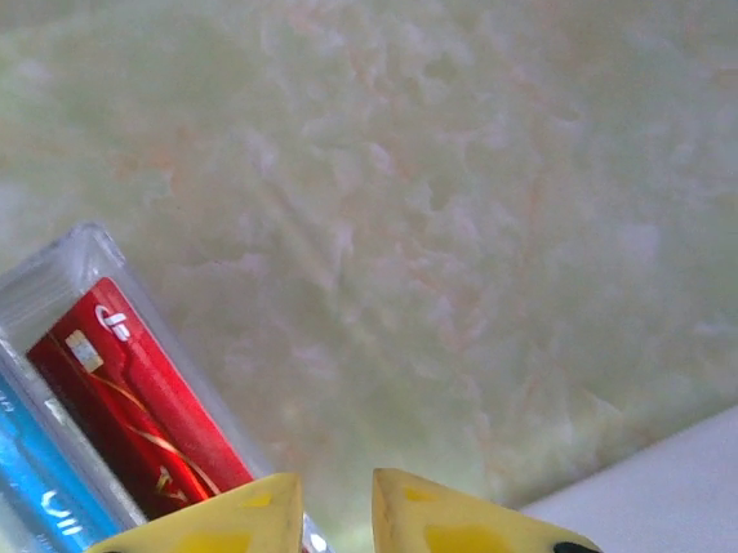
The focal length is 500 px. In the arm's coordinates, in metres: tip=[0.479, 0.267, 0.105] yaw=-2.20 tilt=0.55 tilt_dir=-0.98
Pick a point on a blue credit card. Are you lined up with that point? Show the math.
Blue credit card: at (9, 453)
Spot straight below the gripper: (285, 421)
Gap right in the picture ~ -0.079 m
Gap up in the picture ~ 0.000 m
Picture right, in the arm's axes = (cos(yaw), sin(yaw)) = (cos(-2.20), sin(-2.20)) = (-0.589, -0.808)
Picture up, in the arm's axes = (-sin(yaw), cos(yaw)) = (0.808, -0.589)
Move = gap right * picture right + gap up * picture up = -0.079 * (-0.589, -0.808) + 0.000 * (0.808, -0.589) = (0.047, 0.064) m
New position = tip + move = (0.479, 0.267) + (0.047, 0.064) = (0.526, 0.331) m
Length of the move = sqrt(0.047**2 + 0.064**2) = 0.079 m
Lined up (within 0.02 m)? 0.079 >= 0.02, so no
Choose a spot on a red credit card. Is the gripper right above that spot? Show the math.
Red credit card: at (132, 401)
Spot straight below the gripper: (285, 421)
Gap right in the picture ~ -0.044 m
Gap up in the picture ~ 0.014 m
Picture right, in the arm's axes = (cos(yaw), sin(yaw)) = (cos(-2.20), sin(-2.20)) = (-0.589, -0.808)
Picture up, in the arm's axes = (-sin(yaw), cos(yaw)) = (0.808, -0.589)
Move = gap right * picture right + gap up * picture up = -0.044 * (-0.589, -0.808) + 0.014 * (0.808, -0.589) = (0.037, 0.027) m
New position = tip + move = (0.479, 0.267) + (0.037, 0.027) = (0.516, 0.294) m
Length of the move = sqrt(0.037**2 + 0.027**2) = 0.046 m
Lined up (within 0.02 m)? 0.046 >= 0.02, so no
